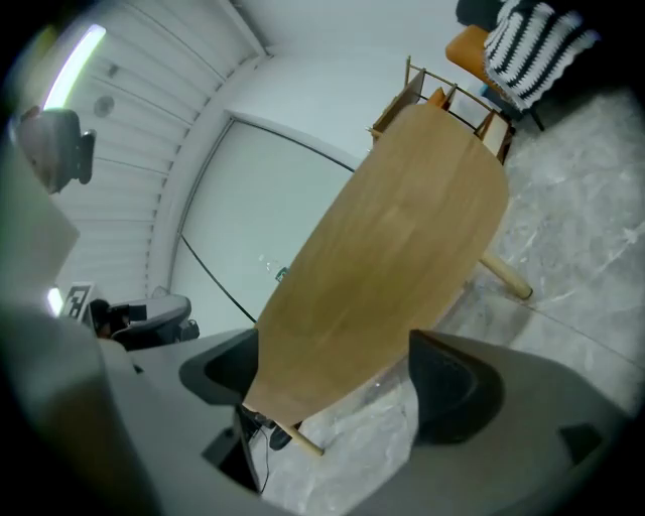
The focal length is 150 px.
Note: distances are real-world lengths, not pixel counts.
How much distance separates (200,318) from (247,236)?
62.37 inches

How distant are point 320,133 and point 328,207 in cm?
59.4

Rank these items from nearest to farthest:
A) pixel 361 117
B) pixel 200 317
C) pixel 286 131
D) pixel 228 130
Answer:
pixel 361 117
pixel 286 131
pixel 228 130
pixel 200 317

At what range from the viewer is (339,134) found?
0.959 metres

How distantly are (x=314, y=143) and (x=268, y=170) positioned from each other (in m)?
0.536

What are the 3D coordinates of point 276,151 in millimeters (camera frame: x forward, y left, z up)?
(1310, 502, 1058)

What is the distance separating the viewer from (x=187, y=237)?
1703 millimetres

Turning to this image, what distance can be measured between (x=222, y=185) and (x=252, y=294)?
4.292 feet

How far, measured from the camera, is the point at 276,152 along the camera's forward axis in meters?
1.311

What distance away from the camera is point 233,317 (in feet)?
5.216

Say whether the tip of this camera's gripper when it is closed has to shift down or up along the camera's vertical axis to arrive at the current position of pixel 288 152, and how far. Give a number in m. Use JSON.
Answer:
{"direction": "up", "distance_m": 1.064}

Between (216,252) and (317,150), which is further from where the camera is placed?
(216,252)

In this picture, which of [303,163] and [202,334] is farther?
[202,334]

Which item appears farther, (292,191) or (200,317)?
(200,317)

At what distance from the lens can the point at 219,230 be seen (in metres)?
1.539

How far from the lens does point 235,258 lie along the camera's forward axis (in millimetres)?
1506

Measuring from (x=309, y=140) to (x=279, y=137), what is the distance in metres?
0.453

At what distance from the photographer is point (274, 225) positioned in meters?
1.368

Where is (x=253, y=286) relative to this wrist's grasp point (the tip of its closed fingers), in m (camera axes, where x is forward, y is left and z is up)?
(1.371, 0.751, -0.249)

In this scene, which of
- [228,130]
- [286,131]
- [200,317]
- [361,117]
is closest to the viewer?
[361,117]

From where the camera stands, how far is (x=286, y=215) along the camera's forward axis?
1.334m

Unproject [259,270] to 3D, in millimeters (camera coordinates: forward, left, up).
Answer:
(1443, 669, -130)

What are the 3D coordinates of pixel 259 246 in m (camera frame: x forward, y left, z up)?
(1.422, 0.659, 0.109)

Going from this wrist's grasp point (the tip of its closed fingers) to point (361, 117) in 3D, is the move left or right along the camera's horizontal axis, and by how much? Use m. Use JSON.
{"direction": "right", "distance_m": 0.267}

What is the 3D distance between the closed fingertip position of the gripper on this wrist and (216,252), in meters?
1.962

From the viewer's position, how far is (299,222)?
1.310 m

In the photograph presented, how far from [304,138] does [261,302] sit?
1609 mm
